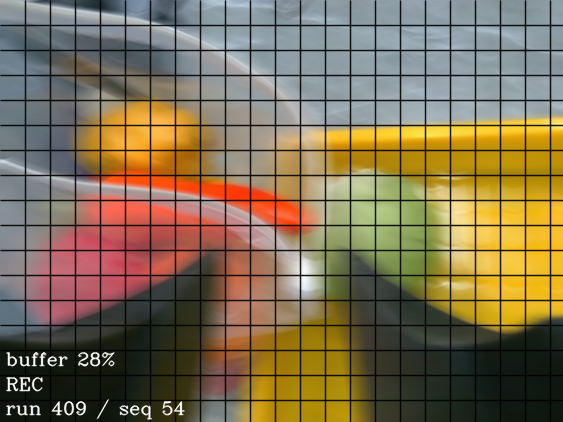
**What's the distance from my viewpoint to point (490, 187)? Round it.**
0.29 metres

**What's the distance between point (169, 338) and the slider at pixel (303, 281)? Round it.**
0.06 metres

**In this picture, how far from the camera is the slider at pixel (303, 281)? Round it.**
0.14 metres

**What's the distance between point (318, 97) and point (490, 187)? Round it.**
0.18 metres

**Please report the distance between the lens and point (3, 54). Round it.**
0.21 metres

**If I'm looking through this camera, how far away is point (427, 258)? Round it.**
0.24 metres

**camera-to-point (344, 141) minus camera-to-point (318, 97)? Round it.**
-0.09 metres

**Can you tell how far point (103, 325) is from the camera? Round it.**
0.07 metres

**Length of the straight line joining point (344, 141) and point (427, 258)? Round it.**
0.10 metres

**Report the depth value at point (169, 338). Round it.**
0.09 metres

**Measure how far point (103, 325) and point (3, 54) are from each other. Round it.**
0.20 metres

